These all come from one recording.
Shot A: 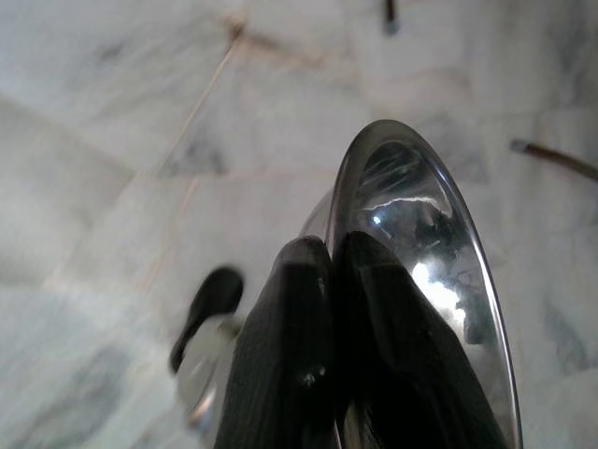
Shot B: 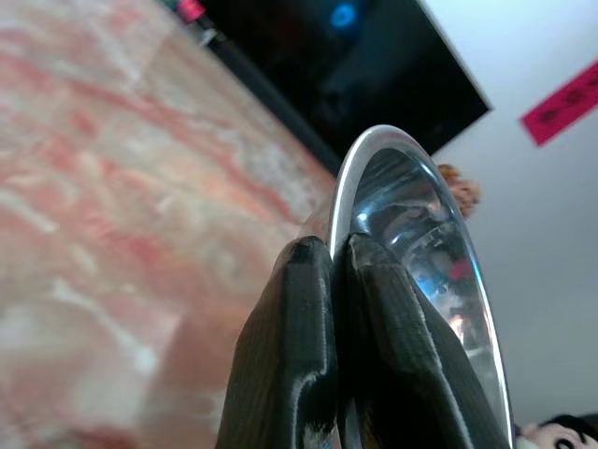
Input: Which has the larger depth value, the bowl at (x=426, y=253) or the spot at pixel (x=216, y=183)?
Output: the spot at pixel (x=216, y=183)
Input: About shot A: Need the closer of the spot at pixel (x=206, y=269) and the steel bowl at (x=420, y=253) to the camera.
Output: the steel bowl at (x=420, y=253)
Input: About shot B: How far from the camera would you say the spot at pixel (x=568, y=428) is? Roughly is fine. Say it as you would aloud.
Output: thirty-four inches
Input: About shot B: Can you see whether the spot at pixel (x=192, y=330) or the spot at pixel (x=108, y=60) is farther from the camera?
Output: the spot at pixel (x=108, y=60)
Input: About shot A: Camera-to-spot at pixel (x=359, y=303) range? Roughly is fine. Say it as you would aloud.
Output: three inches
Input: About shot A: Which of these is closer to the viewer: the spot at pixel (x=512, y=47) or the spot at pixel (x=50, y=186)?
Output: the spot at pixel (x=50, y=186)
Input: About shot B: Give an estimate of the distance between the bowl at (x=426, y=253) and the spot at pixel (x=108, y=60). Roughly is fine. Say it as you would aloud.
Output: sixteen inches
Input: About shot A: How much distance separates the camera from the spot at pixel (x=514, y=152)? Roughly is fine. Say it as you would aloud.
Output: thirty-three inches
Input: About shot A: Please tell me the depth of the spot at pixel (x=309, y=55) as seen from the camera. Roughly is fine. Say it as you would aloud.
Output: twenty-nine inches
